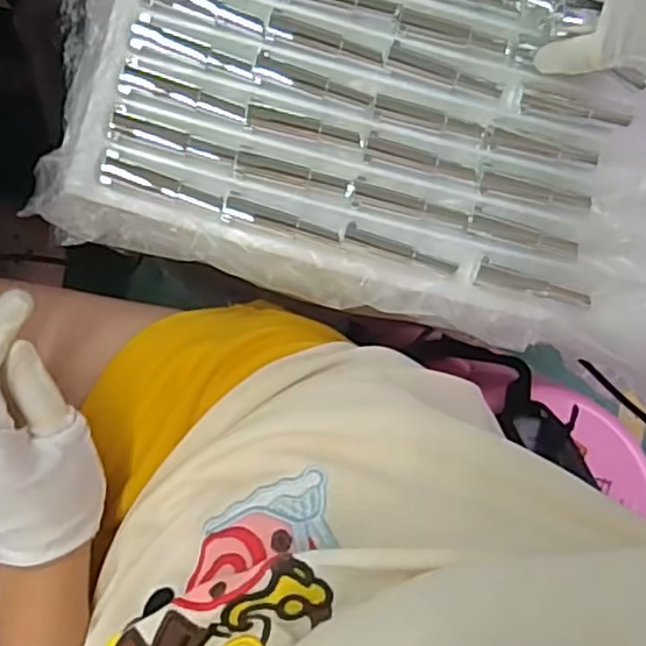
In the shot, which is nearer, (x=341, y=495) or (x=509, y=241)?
(x=341, y=495)

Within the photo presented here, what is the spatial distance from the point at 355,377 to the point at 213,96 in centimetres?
19.9

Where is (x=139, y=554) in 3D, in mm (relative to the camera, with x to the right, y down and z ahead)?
(-100, 125, 388)

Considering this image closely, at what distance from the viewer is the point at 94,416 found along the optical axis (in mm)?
426

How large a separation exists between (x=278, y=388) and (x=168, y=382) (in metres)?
0.070

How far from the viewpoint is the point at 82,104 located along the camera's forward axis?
43.0 cm

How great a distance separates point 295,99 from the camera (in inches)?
17.32

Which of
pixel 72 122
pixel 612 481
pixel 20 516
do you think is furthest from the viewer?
pixel 612 481

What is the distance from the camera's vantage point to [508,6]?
1.468 ft

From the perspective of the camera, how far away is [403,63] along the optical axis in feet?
1.458

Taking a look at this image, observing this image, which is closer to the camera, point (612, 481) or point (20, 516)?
point (20, 516)

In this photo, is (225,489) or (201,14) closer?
(225,489)

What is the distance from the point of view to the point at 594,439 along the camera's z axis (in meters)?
0.709

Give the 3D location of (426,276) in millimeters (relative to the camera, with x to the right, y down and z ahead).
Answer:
(69, -32, 456)

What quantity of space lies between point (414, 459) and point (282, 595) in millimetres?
98

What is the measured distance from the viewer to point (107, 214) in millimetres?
440

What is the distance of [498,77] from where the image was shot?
449 mm

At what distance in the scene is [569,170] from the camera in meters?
0.458

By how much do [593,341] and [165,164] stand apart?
0.296 meters

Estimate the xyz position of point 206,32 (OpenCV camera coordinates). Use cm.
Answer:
(-7.4, -18.7, 43.4)

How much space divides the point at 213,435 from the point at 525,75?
30.7 centimetres

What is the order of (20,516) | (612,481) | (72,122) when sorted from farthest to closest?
(612,481) > (72,122) > (20,516)

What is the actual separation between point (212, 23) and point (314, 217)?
0.456 feet
